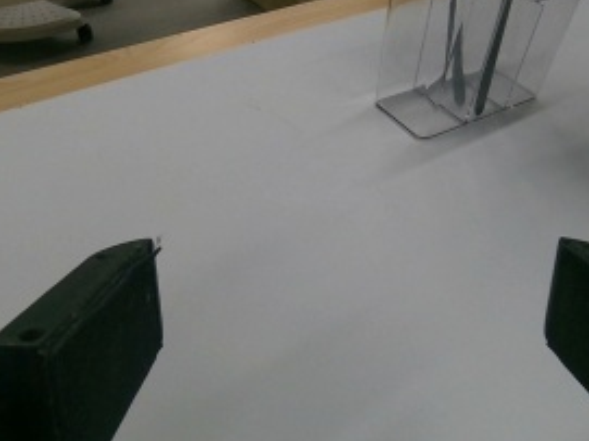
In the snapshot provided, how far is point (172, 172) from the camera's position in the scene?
0.31 m

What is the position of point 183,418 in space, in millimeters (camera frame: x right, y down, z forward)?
(-47, 83, 196)

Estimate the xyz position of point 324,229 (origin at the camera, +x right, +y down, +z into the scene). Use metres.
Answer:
(0.018, 0.005, 0.273)

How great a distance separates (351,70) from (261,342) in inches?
10.55

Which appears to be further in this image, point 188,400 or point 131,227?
point 131,227

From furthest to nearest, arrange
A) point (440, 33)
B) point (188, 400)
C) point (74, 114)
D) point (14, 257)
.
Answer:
1. point (74, 114)
2. point (440, 33)
3. point (14, 257)
4. point (188, 400)

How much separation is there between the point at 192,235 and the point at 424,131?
0.17m

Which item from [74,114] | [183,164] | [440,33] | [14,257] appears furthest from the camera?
[74,114]

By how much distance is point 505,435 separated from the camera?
7.51 inches

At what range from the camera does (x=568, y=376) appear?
0.21 metres

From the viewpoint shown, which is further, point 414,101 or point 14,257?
point 414,101

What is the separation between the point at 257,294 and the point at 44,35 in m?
1.73

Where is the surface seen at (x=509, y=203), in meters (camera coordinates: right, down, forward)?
(0.134, -0.011, 0.290)

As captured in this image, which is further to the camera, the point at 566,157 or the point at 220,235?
the point at 566,157

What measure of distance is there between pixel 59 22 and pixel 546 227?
177.1 cm

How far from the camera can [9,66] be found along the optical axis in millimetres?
1596

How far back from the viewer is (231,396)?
0.20 metres

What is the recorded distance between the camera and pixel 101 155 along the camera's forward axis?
12.57 inches

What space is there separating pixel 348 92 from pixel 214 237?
181mm

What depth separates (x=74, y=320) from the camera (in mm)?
66

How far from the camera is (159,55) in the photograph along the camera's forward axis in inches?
17.88

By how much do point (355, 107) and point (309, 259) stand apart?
0.511 ft

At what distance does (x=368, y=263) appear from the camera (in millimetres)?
255
